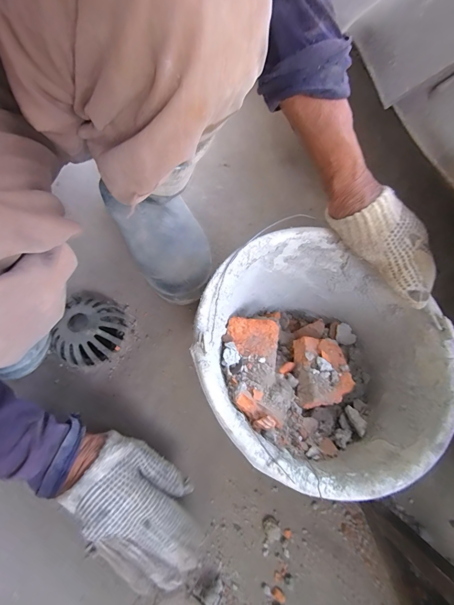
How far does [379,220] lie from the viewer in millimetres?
300

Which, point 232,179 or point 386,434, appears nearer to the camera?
point 386,434

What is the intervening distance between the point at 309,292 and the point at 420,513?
287mm

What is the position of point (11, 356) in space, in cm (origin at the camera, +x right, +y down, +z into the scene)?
(-16.4, 4.1, 24.6)

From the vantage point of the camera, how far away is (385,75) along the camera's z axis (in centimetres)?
28.7

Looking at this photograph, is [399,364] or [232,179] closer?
[399,364]

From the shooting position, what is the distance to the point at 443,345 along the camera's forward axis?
0.30 metres

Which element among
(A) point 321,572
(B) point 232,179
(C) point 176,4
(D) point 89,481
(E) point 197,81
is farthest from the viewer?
(B) point 232,179

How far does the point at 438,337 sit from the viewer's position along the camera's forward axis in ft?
1.00

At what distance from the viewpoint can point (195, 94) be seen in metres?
0.19

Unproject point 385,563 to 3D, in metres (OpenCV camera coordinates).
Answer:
(0.172, 0.284, 0.351)

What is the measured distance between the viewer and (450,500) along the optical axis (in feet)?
1.24

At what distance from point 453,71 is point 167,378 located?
445 mm

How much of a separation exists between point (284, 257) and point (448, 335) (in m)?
0.18

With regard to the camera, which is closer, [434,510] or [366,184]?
[366,184]

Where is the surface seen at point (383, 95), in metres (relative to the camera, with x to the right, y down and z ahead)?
(0.142, -0.187, 0.292)

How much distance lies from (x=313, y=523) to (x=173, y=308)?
1.074 feet

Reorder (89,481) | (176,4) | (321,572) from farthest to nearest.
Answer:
(321,572)
(89,481)
(176,4)

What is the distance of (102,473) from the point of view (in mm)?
321

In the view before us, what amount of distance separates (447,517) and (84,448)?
1.356 feet

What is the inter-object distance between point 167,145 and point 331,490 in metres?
0.28

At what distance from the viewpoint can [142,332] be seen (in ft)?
1.57

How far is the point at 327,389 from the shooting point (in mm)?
327
